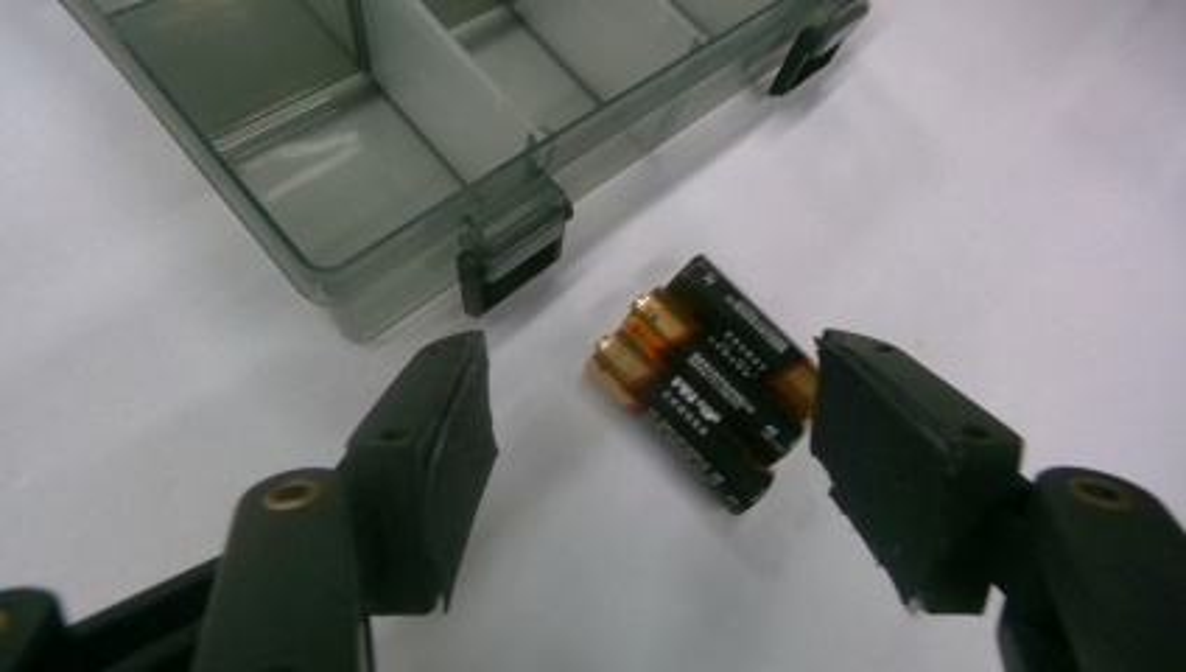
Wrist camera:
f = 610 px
Query: How long is the black-and-copper cylindrical battery at (653, 390) please? Use meters. A rough figure will do.
Result: 0.05 meters
Query: narrower than 0.028 meters, the black-and-copper cylindrical battery at (653, 390)? Yes or no?
Result: yes
